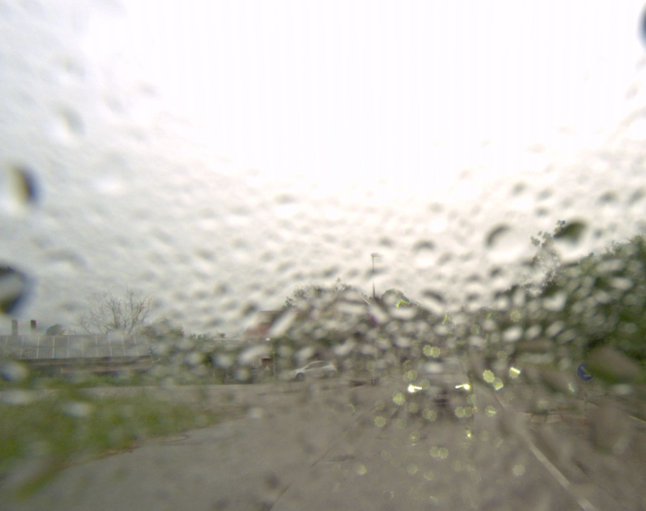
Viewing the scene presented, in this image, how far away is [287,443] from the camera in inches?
332

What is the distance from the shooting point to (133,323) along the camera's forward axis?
143ft

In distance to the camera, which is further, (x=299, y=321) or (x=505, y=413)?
(x=299, y=321)

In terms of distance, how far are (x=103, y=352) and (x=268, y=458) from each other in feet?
114

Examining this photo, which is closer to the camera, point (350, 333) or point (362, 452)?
point (362, 452)

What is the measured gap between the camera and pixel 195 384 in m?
29.0

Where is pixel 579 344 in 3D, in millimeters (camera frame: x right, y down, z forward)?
(17111, 5479, 26523)

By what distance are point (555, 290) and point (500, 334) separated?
2219cm

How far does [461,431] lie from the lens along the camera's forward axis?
28.5 ft

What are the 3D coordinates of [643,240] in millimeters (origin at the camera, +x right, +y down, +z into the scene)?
(18841, -1347, 23484)

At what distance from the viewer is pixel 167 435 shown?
945 cm

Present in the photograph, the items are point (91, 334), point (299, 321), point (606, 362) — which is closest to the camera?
point (606, 362)

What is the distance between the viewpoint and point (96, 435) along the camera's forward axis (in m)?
9.45

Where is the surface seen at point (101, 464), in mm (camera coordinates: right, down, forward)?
(-3279, 3209, 7402)

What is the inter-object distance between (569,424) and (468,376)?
4.77 m

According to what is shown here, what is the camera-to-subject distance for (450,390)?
10.3 m

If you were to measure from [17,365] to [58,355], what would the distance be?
291 cm

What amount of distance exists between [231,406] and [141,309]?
31.8 meters

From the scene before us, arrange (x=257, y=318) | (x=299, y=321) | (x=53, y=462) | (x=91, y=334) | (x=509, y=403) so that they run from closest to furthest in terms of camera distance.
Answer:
(x=53, y=462)
(x=509, y=403)
(x=299, y=321)
(x=91, y=334)
(x=257, y=318)

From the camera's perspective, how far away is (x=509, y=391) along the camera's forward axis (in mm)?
14922

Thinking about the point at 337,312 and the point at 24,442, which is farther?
the point at 337,312

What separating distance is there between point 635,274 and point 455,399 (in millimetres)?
16102

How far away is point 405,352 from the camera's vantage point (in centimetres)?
4797
